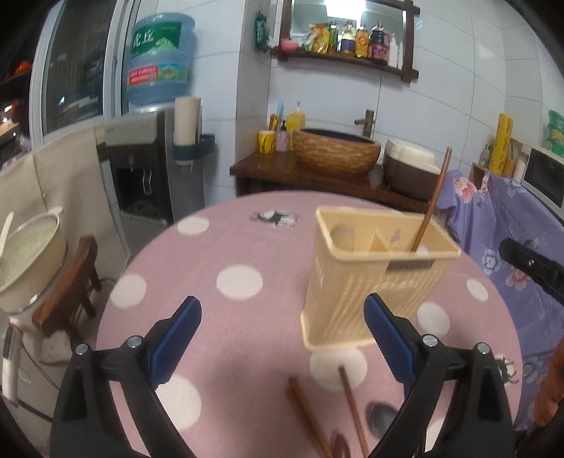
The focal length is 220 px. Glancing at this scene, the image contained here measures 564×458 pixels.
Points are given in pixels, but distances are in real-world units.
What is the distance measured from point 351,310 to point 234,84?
0.85m

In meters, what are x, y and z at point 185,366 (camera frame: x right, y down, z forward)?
(-0.111, 0.150, 0.198)

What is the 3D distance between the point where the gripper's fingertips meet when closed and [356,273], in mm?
61

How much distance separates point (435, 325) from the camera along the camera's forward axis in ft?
0.84

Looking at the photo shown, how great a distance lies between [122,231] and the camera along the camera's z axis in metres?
0.82

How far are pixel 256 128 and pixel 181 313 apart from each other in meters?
1.05

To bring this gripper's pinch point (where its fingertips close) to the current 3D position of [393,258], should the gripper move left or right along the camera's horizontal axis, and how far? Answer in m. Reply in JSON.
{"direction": "right", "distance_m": 0.084}

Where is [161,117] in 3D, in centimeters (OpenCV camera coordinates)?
(-38.6, -38.2, 53.7)

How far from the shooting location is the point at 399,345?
0.07 meters

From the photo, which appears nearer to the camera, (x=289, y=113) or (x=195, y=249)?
(x=195, y=249)

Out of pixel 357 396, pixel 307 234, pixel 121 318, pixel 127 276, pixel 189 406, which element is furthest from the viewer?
pixel 307 234

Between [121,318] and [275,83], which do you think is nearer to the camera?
[121,318]

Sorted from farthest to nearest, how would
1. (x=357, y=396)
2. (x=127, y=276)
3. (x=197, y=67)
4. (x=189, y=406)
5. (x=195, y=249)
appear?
(x=197, y=67) > (x=195, y=249) > (x=127, y=276) > (x=357, y=396) > (x=189, y=406)

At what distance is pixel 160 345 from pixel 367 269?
14.3 cm

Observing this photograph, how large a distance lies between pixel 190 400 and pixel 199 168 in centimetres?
88.8

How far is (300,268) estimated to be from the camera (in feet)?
1.16

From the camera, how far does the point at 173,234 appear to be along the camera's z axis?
40.4 centimetres

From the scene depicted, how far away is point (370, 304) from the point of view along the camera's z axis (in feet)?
0.33

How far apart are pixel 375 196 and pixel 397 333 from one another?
73.6 centimetres

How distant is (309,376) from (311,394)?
0.072 feet

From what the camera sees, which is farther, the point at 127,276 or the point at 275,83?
the point at 275,83

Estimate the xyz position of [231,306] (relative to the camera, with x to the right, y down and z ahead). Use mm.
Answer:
(-70, 96, 280)

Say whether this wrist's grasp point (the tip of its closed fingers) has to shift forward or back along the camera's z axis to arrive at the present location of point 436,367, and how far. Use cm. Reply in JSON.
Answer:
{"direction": "back", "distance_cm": 8.2}

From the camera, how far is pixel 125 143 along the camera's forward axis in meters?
0.57

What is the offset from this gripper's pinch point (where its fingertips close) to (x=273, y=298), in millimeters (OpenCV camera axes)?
(-13, 53, 170)

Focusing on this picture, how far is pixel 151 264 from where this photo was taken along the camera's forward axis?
0.33 metres

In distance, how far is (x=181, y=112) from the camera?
55.3cm
